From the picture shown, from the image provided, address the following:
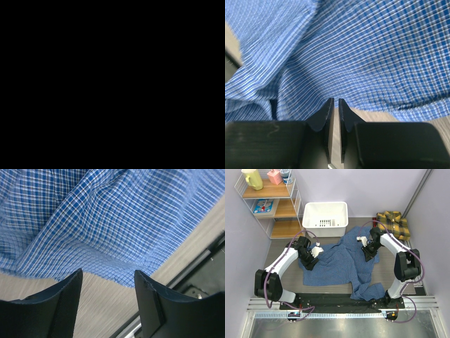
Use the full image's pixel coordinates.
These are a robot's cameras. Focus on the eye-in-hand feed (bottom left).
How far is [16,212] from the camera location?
0.537 feet

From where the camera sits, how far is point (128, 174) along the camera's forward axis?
0.16m

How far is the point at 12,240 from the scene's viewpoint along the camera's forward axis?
0.598 ft

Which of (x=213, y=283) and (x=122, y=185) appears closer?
(x=122, y=185)

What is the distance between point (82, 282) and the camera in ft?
0.82

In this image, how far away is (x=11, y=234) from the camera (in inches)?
7.02

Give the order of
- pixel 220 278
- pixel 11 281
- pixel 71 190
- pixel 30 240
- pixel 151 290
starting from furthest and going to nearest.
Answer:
1. pixel 220 278
2. pixel 11 281
3. pixel 30 240
4. pixel 71 190
5. pixel 151 290

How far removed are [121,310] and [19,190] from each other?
0.906ft

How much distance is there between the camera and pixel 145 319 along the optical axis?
105mm

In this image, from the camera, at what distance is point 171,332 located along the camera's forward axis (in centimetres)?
6.9

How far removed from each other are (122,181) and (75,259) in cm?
12.6

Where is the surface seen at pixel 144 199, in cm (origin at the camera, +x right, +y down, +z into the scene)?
(4.1, -7.1, 17.7)

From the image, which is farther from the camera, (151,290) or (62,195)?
(62,195)

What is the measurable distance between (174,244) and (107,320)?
0.22 m

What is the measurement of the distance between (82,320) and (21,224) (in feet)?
0.76

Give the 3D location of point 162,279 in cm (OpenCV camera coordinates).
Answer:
(9.8, 5.0, 26.9)

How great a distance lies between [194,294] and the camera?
0.961ft
